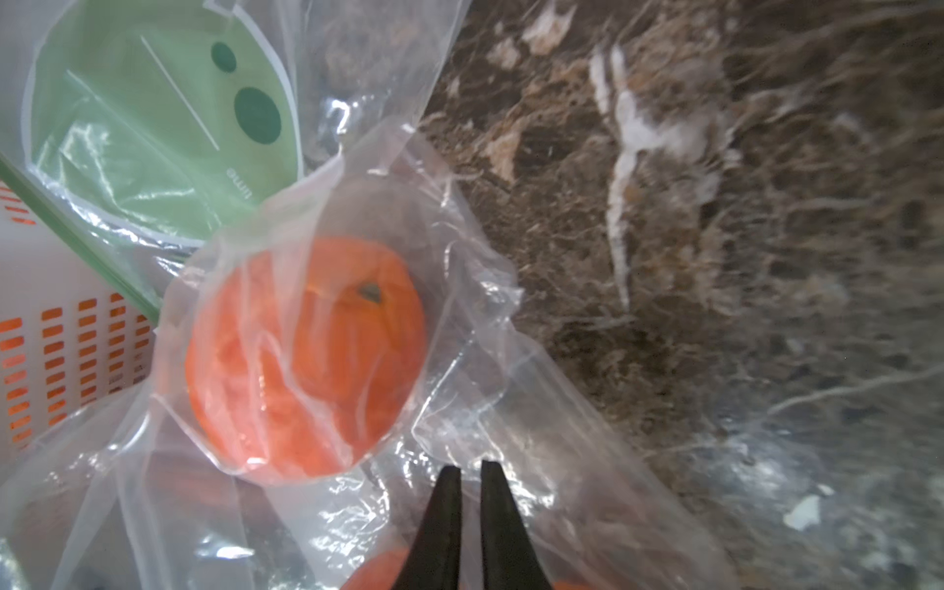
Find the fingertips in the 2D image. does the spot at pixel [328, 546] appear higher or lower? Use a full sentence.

In the 2D image, the spot at pixel [328, 546] appears lower than the fingertips.

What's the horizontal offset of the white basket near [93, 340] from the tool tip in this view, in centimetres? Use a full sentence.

To line the gripper up with the white basket near [93, 340], it needs to move 22.1 cm to the left.

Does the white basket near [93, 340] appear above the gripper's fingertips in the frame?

Yes.

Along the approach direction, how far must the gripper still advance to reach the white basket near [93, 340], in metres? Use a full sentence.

Along the gripper's pointing direction, the white basket near [93, 340] lies ahead of the fingertips by 0.095 m.

